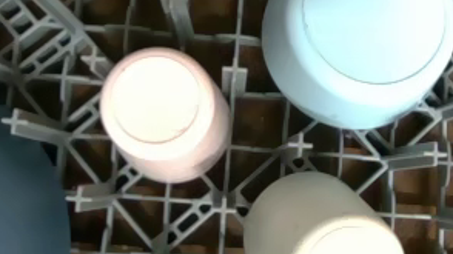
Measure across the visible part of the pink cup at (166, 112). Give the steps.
True size ~ 5.7 cm
Endpoints: (120, 150), (210, 78)
Size in the image = sqrt((210 - 120)**2 + (150 - 78)**2) = 115 px
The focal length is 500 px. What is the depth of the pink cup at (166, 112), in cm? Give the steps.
Distance from the camera = focal length * true size / size in the image = 500 * 5.7 / 115 = 24.8 cm
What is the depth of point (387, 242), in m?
0.229
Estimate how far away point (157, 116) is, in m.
0.247
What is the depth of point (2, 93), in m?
0.340
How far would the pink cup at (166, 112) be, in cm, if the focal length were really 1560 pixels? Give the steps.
Distance from the camera = focal length * true size / size in the image = 1560 * 5.7 / 115 = 77.3 cm
